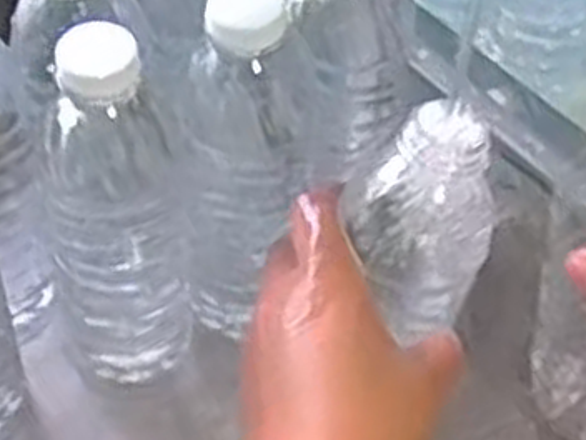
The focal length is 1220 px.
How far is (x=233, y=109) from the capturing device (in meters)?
0.560

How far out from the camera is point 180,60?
549mm

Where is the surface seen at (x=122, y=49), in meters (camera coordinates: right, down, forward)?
(-0.064, -0.064, 0.454)

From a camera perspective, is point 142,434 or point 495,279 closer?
point 142,434

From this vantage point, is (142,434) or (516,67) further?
(516,67)

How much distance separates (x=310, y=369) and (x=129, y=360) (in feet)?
0.645

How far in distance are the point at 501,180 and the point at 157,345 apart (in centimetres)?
22.7

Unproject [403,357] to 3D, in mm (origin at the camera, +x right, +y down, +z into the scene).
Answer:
(40, 49, 439)

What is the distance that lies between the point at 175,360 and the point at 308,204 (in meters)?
0.170

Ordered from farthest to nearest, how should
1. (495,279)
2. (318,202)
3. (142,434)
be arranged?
1. (495,279)
2. (142,434)
3. (318,202)

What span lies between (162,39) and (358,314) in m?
0.179

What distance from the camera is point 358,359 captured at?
425 mm

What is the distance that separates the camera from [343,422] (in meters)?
0.410

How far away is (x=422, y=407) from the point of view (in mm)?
437

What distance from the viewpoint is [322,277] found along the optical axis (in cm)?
44.0

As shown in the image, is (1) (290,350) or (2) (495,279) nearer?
(1) (290,350)

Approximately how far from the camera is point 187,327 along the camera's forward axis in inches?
23.96

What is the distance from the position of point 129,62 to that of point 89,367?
199mm

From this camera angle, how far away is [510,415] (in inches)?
23.32

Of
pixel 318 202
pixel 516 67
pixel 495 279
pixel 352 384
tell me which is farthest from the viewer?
pixel 516 67

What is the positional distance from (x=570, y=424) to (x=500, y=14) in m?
0.276

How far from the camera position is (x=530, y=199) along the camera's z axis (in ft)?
2.284

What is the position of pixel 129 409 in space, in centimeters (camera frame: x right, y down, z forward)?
(-7.9, 9.1, 58.6)
